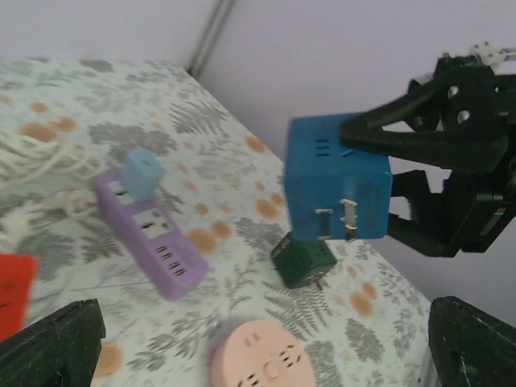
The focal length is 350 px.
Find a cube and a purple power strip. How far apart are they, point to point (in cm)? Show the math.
Cube: at (142, 171), depth ≈ 36.4 cm
Purple power strip: at (168, 257), depth ≈ 35.7 cm
Gap in the image plane ≈ 9.3 cm
Depth gap = 36.4 − 35.7 = 0.7 cm
Distance = √(gap in the image plane² + depth gap²) = √(9.3² + 0.7²) = 9.3 cm
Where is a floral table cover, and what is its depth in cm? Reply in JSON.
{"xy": [137, 105], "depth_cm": 57.0}
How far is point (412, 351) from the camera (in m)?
0.488
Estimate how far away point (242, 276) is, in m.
0.427
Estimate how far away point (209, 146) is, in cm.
59.4
